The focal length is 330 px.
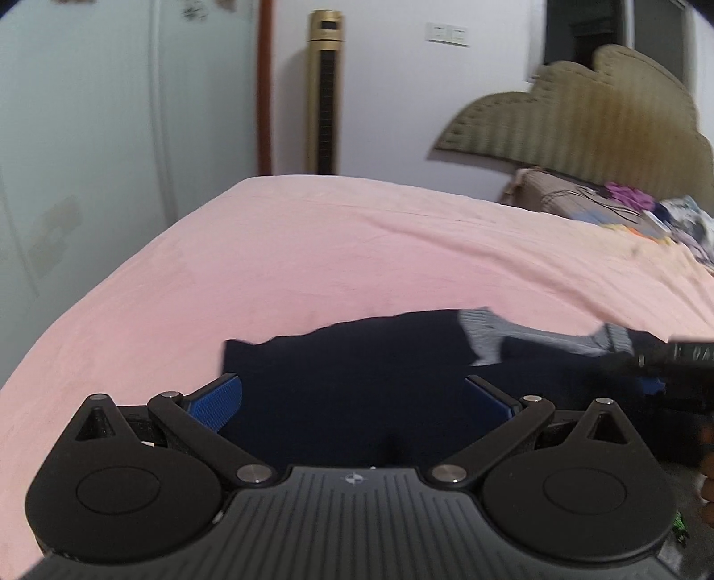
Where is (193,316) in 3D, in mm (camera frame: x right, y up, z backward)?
(-146, -15, -274)

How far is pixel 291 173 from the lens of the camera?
1399mm

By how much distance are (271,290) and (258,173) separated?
126.4 centimetres

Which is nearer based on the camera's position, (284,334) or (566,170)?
(284,334)

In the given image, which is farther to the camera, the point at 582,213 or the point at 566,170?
the point at 566,170

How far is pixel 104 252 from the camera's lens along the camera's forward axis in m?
0.535

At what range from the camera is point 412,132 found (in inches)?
48.98

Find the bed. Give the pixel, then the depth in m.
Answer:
[313, 250], 0.381 m

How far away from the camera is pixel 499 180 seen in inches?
51.35

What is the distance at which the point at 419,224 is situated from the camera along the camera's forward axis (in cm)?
46.5

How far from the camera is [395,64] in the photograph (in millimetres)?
1089

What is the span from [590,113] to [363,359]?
1551 millimetres

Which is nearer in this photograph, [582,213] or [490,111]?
[582,213]

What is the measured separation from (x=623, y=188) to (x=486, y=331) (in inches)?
58.72

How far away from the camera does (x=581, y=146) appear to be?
43.74 inches

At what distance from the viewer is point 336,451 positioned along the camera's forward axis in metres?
0.181

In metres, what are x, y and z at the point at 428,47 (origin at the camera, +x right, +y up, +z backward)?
(0.294, 1.019, -1.033)

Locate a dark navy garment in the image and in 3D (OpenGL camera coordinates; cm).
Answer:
[357,370], at (0.1, -5.1, -23.5)

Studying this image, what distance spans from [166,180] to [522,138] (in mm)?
1326
